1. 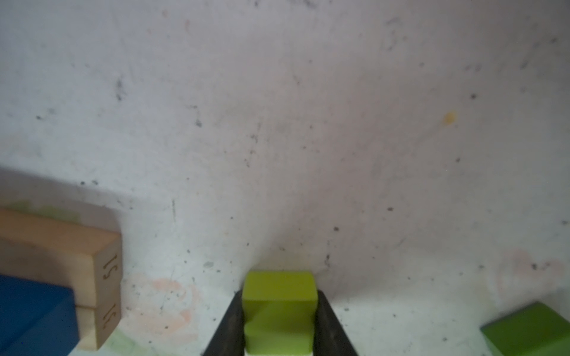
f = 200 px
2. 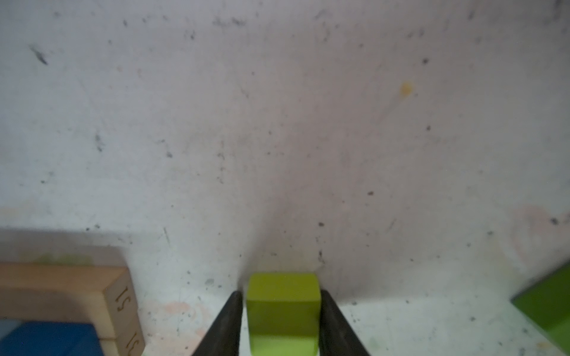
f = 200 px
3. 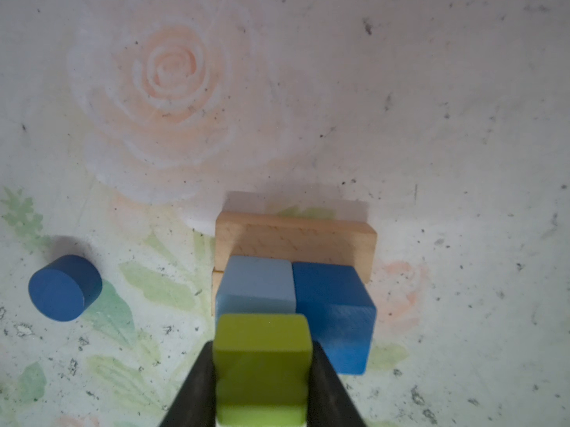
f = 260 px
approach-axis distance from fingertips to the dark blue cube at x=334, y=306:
1.0 cm
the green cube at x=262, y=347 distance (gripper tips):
1.7 cm
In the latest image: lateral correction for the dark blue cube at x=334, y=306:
right
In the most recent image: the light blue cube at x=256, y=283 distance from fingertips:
2.5 cm
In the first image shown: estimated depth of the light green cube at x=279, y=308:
7.9 cm
